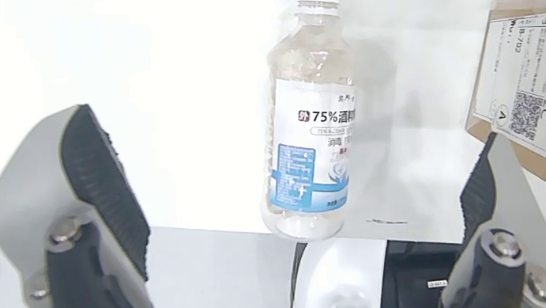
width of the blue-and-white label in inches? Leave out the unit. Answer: 2.0
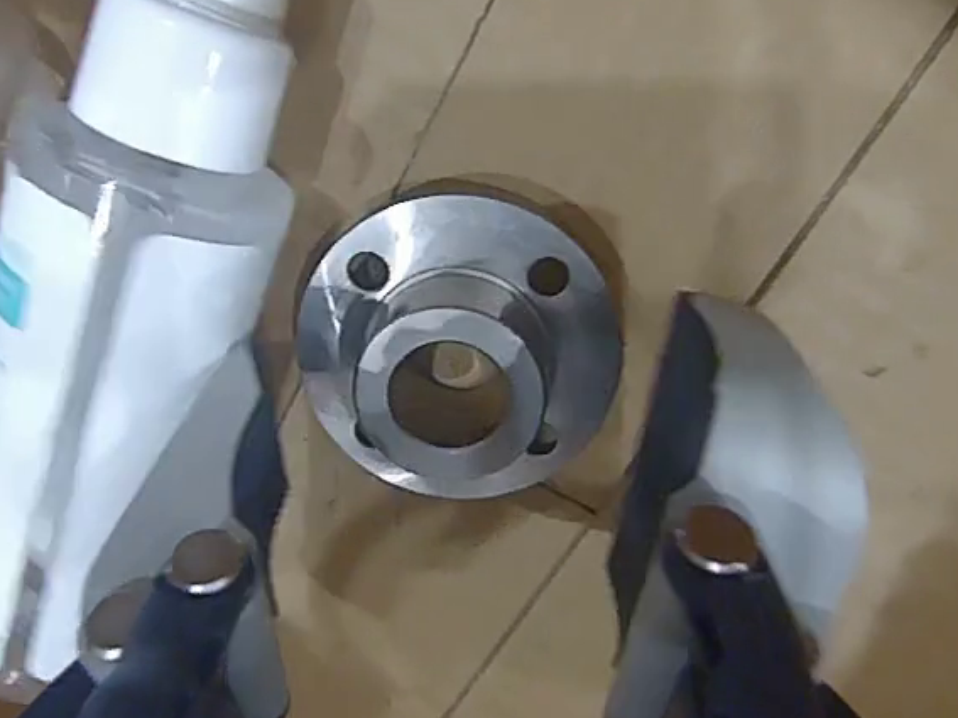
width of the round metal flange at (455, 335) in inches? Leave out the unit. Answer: 2.0
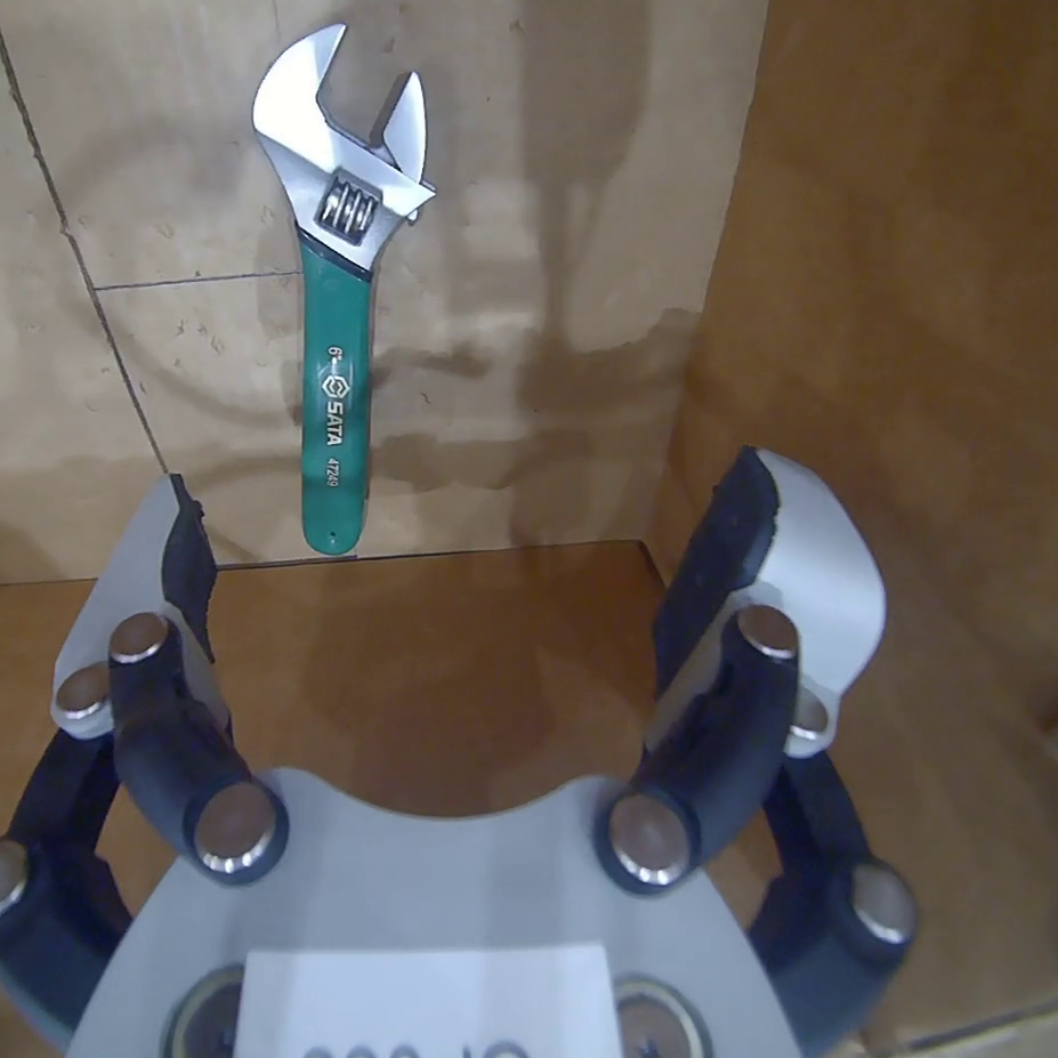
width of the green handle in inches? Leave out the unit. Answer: 0.8
